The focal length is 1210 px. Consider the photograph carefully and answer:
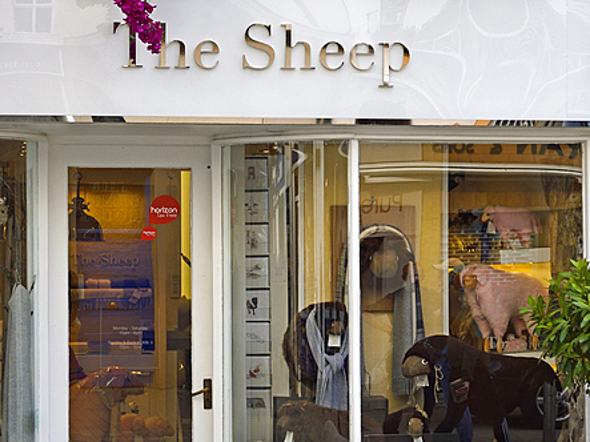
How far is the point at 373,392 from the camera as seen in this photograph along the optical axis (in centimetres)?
711

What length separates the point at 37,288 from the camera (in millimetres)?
7280

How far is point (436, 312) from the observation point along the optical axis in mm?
7154

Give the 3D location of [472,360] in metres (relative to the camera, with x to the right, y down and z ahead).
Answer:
(1.04, 0.82, 7.15)

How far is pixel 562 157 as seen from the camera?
715 centimetres

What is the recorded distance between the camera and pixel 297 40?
22.2 feet

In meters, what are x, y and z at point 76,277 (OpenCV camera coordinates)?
(-1.35, 0.35, 7.49)

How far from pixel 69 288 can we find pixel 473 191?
2.54 metres

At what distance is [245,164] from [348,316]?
1107 millimetres

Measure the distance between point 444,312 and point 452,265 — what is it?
279mm

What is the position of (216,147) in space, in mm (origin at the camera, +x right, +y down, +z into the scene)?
(-483, -455, 7430)

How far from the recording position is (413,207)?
713 cm

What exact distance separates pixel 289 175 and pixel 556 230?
5.27ft

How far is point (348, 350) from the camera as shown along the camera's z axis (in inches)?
278

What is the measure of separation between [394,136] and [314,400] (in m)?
1.62

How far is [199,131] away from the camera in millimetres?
7267

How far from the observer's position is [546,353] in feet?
22.3

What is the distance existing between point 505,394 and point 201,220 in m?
2.13
